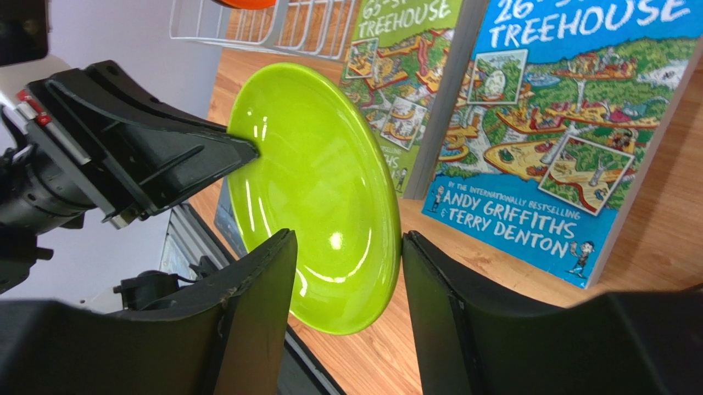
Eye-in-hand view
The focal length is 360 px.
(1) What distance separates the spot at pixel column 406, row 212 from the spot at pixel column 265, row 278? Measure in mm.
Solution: 251 mm
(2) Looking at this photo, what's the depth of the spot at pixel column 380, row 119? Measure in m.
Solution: 0.334 m
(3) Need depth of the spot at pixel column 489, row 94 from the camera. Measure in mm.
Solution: 261 mm
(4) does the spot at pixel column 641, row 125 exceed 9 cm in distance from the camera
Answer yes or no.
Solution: Yes
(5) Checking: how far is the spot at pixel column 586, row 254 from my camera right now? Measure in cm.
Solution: 20.4 cm
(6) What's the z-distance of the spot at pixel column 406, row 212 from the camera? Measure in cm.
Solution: 33.7 cm
